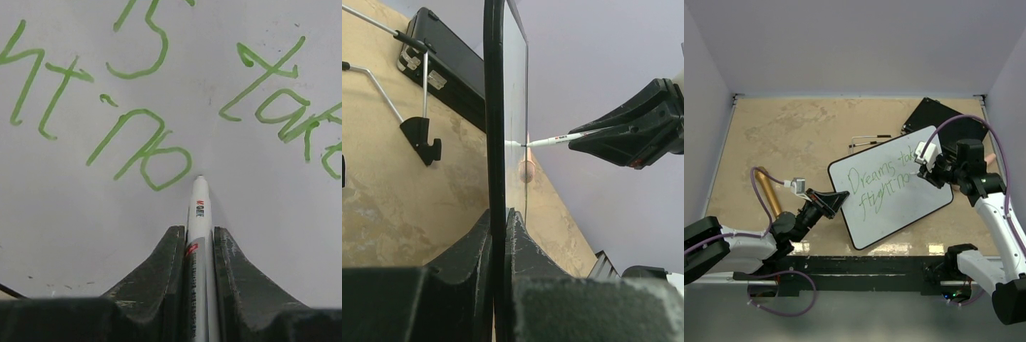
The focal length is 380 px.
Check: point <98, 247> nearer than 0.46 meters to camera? Yep
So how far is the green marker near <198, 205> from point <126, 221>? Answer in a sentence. The segment joining the green marker near <198, 205> and point <126, 221> has a length of 0.078 meters.
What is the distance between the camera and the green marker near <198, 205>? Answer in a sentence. Seen from the camera, the green marker near <198, 205> lies at a depth of 0.154 meters.
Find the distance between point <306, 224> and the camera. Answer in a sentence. By my estimate, point <306, 224> is 0.207 meters from the camera.
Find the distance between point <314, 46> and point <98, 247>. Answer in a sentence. Taking depth into account, point <314, 46> and point <98, 247> are 0.162 meters apart.
